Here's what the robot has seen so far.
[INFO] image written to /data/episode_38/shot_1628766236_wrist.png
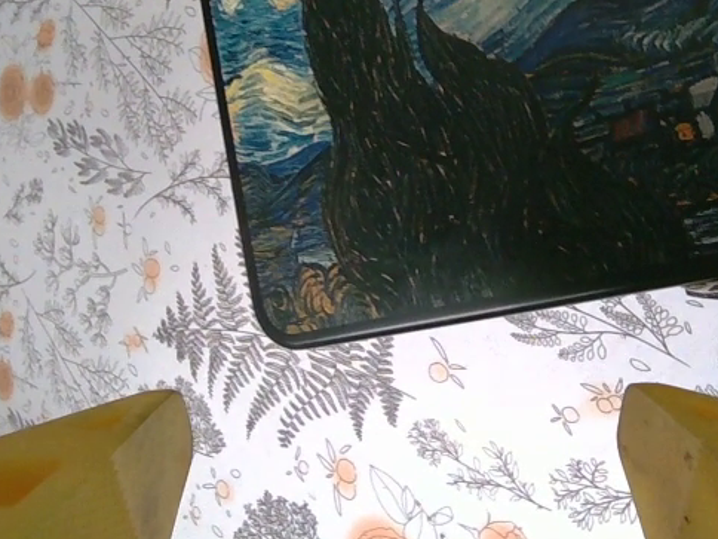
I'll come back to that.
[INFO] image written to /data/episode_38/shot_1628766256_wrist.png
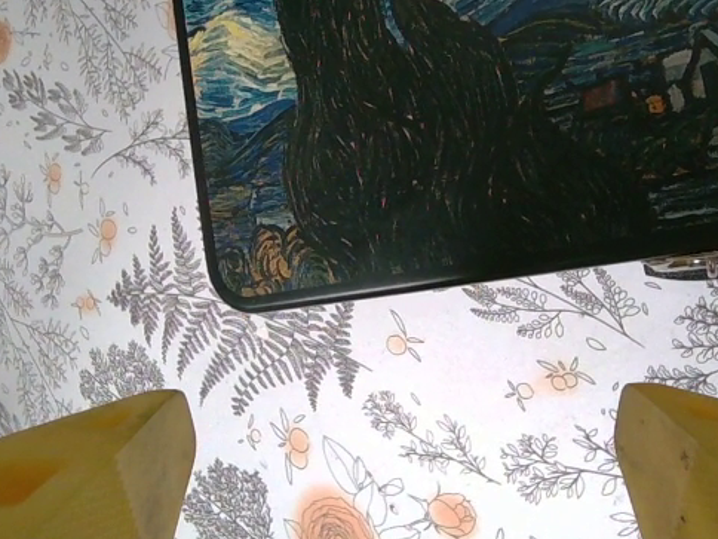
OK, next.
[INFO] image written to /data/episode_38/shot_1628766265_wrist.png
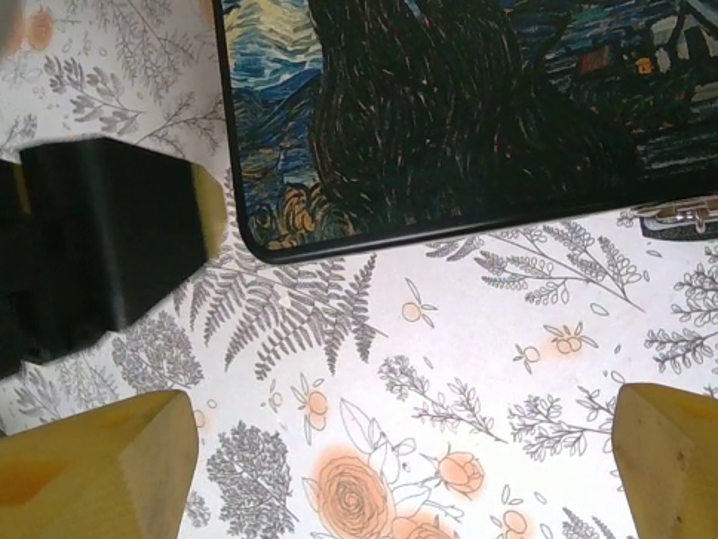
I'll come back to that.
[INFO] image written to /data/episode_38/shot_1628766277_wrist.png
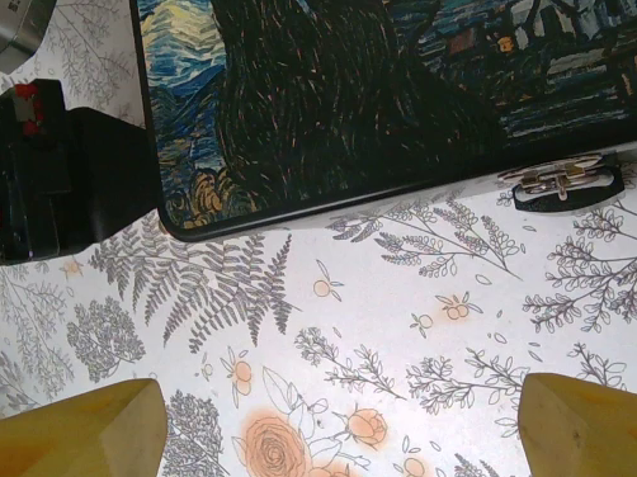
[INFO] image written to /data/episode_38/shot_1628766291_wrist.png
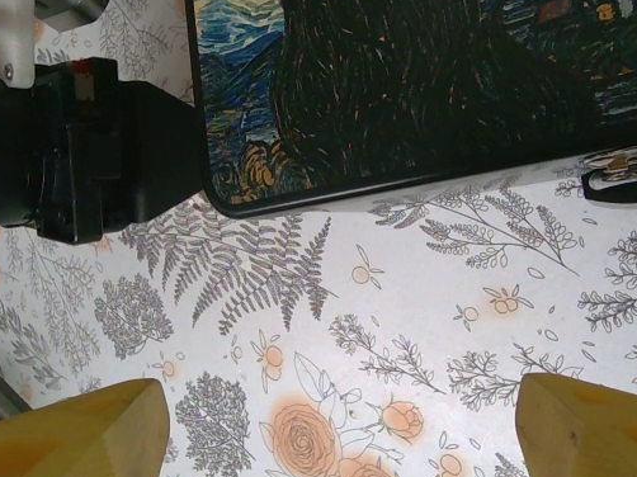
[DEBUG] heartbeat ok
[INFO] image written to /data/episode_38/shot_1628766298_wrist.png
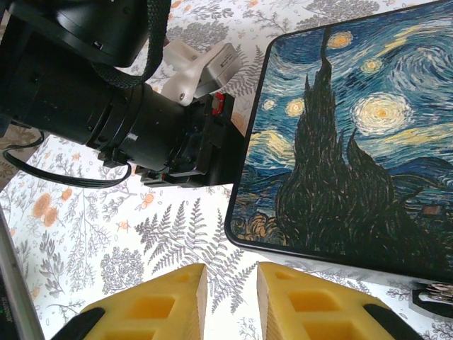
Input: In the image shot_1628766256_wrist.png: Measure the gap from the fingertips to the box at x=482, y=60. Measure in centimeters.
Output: about 7 centimetres
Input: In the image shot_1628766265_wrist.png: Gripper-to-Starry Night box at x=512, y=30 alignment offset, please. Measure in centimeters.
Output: right 3 centimetres / up 5 centimetres
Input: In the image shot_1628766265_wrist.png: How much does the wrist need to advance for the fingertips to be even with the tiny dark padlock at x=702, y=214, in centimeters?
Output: about 5 centimetres
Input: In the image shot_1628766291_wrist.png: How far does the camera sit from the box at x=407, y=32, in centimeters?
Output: about 12 centimetres
